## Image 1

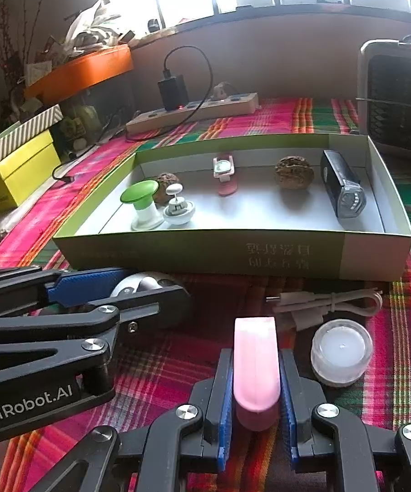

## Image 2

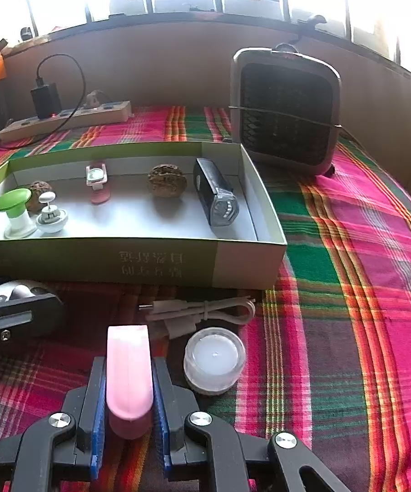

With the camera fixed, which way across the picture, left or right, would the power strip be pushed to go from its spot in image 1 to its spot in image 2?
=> Left.
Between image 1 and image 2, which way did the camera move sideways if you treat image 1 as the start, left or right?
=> Right.
